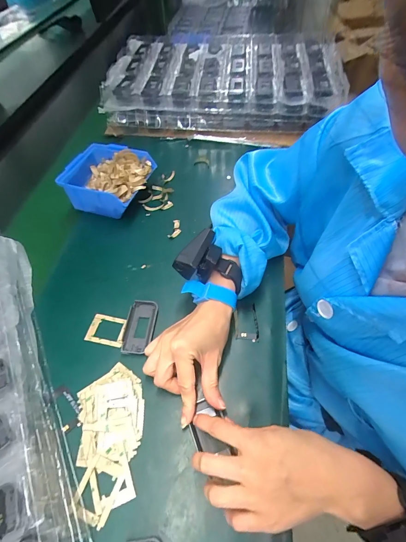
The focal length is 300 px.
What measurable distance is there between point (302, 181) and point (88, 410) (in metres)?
0.367

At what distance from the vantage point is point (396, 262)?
9.65 inches

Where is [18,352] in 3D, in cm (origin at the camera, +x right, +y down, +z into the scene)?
(-21.6, 9.5, 34.9)

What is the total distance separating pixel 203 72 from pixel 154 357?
633 millimetres

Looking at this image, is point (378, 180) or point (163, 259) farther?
point (163, 259)

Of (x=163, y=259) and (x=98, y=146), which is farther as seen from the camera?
(x=98, y=146)

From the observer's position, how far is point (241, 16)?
1.115 m

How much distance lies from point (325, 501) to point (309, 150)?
1.158 ft

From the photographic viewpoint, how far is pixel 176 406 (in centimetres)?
34.7

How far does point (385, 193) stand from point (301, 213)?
13.7cm

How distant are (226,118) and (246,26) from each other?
0.726 metres

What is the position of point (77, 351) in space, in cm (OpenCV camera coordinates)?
(-16.6, 10.6, 39.4)

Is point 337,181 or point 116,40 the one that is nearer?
point 337,181

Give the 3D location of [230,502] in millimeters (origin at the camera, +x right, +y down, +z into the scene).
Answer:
(24, 198, 255)

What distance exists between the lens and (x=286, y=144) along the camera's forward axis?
2.185 ft

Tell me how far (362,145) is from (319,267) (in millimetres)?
123

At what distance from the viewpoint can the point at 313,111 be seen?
612 millimetres

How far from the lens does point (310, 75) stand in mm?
632

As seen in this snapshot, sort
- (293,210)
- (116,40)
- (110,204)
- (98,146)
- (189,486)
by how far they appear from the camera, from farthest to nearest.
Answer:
(116,40) > (98,146) > (110,204) > (293,210) > (189,486)

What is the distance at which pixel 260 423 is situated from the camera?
331 millimetres

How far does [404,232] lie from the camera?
0.784 ft

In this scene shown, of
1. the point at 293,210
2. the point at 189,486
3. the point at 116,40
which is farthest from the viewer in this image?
the point at 116,40

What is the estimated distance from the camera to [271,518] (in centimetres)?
25.0
